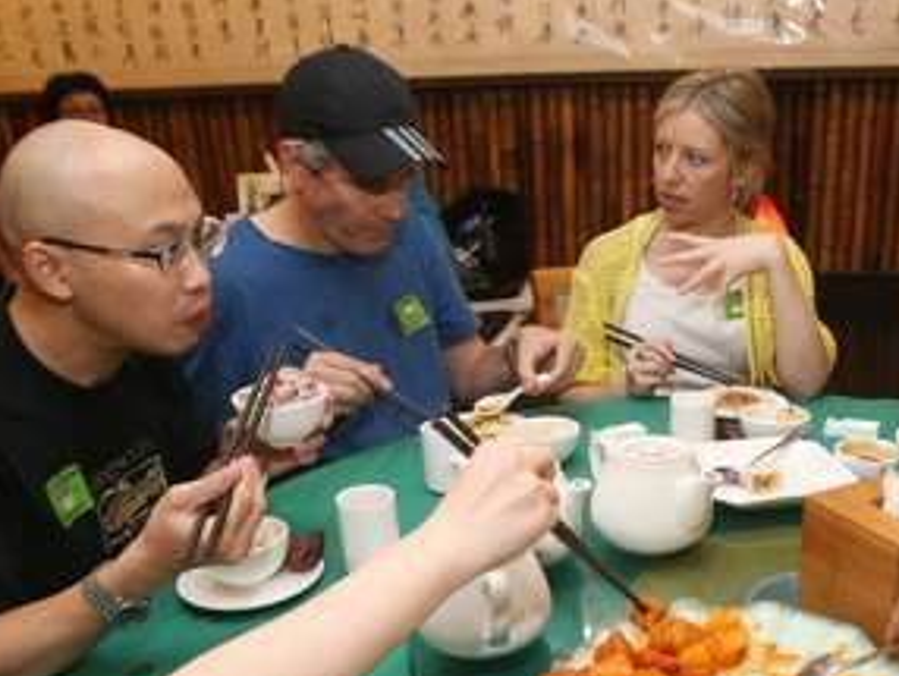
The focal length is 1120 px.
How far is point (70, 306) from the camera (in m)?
1.130
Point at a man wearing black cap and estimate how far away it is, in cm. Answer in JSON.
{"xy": [356, 268], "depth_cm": 162.1}
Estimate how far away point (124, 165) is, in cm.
111.1
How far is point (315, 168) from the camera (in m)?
1.497
